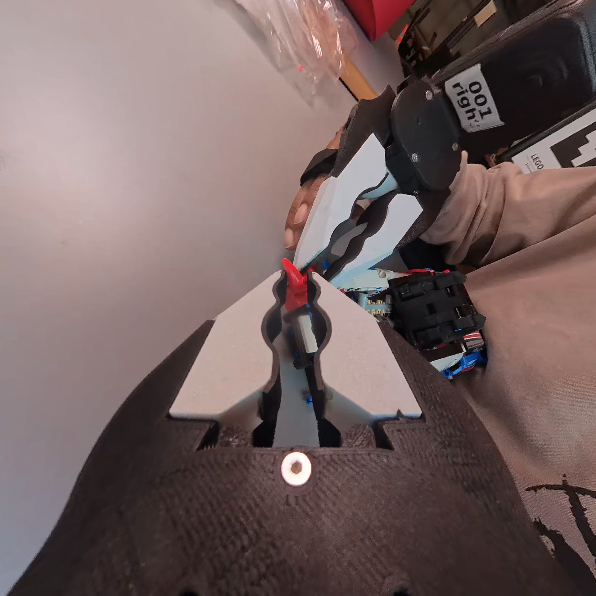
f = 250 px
So how far away from us is pixel 27,202 in this picture? Tell me briefly.
=> I'd say 4.6 inches.
what is distance of pixel 122,99 to the camera
Tell me briefly.
=> That's 6.6 inches.
If you measured from the camera, would pixel 167,34 or pixel 410,186 be closer? Tell me briefly.
=> Closer: pixel 410,186
camera to pixel 123,15 distance pls
Tell me briefly.
=> 7.8 inches from the camera.
Depth-wise, pixel 333,6 or pixel 562,434: which comes first? Tell me briefly.
=> Pixel 562,434 is closer.
